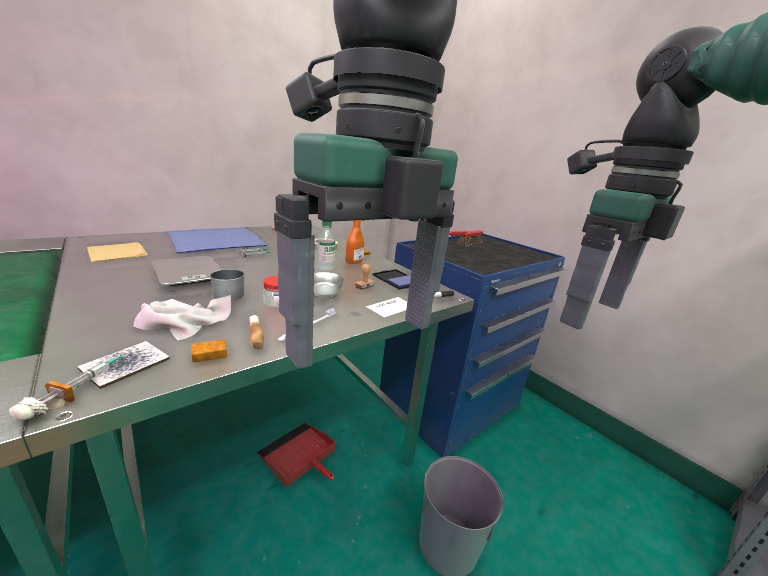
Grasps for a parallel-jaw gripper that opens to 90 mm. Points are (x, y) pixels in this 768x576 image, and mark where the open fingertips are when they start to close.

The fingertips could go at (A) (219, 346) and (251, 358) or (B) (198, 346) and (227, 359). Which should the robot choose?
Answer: B

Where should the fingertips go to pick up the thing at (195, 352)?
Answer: [[184, 357], [235, 351]]

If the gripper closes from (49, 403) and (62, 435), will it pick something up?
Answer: No

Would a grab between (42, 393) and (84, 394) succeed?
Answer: Yes

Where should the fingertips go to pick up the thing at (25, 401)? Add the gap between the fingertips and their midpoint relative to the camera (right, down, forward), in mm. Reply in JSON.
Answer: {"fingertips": [[40, 389], [47, 420]], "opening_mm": 86, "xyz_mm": [-508, 173, 494]}

